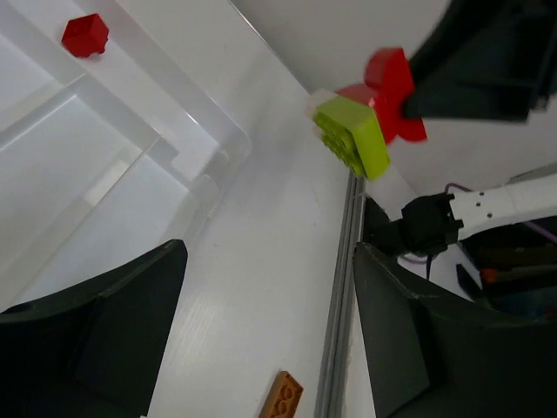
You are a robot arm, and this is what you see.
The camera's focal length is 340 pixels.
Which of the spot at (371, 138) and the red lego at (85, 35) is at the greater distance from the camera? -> The red lego at (85, 35)
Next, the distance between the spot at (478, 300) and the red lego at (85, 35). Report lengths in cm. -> Around 103.9 cm
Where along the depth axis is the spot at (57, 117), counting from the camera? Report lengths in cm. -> Around 29.7 cm
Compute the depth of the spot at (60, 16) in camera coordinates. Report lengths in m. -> Around 0.336 m
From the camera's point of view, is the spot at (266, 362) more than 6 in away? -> Yes
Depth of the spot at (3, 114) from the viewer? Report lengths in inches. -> Around 10.5 in
